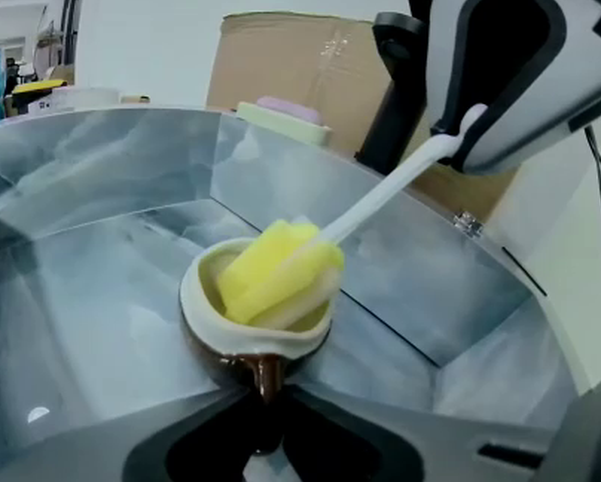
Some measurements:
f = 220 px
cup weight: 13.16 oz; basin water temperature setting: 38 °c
How far off is the spot at (313, 277) from the cup seen at (252, 332)? Answer in centimetres. -> 4.3 cm
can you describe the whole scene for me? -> a gripper at the bottom holds a brown and white cup over a grey, marble-looking basin, while another gripper at the top right holds a white-handled brush with a yellow sponge head in the cup's opening. behind the basin there's a cardboard box against a pale wall, along with a green and purple item near the rim.
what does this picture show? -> two grippers over a grey basin, one holding a cup and the other holding a sponge brush at its opening.
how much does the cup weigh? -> 13.16 oz
does the camera sit more than 20 cm from the spot at (313, 277) -> No
I'd like the distance from the camera to the cup seen at (252, 332). Answer in centimetres. -> 10.2 cm
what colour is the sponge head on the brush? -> it's yellow.
